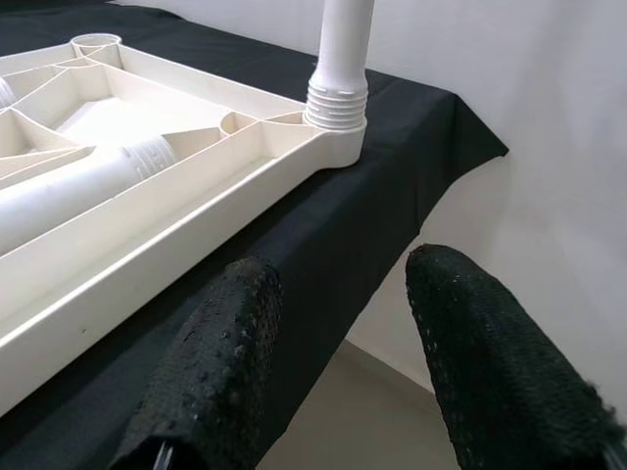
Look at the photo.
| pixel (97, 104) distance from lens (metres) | 0.383 |
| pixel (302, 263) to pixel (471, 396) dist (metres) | 0.181 |
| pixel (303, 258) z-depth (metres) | 0.247 |
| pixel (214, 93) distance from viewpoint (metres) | 0.368 |
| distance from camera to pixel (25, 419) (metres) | 0.158 |
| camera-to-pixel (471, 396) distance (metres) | 0.069 |
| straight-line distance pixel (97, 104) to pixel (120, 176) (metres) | 0.194 |
